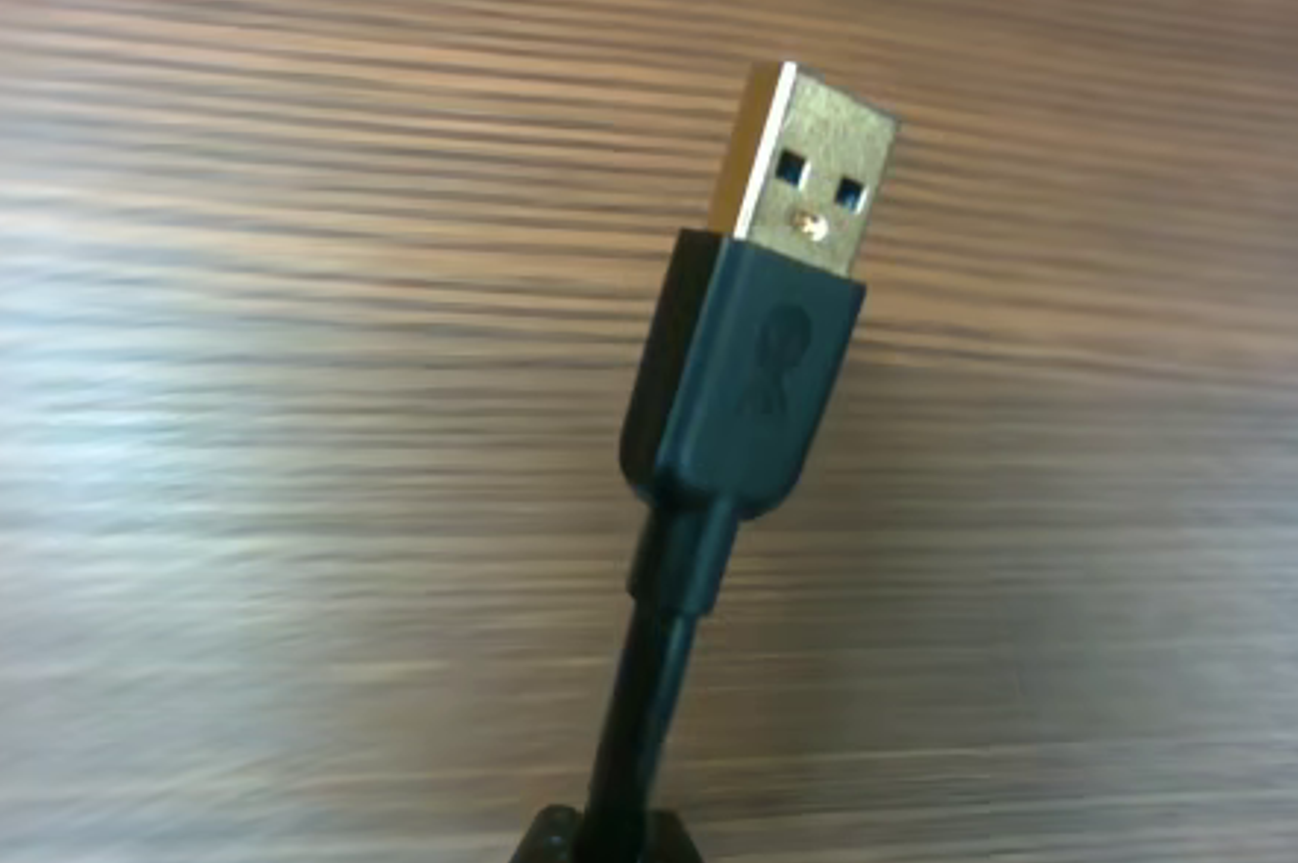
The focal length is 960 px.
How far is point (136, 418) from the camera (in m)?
0.124
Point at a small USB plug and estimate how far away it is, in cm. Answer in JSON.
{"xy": [811, 139], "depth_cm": 7.2}
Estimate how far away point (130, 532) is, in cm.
12.3
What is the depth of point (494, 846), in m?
0.129
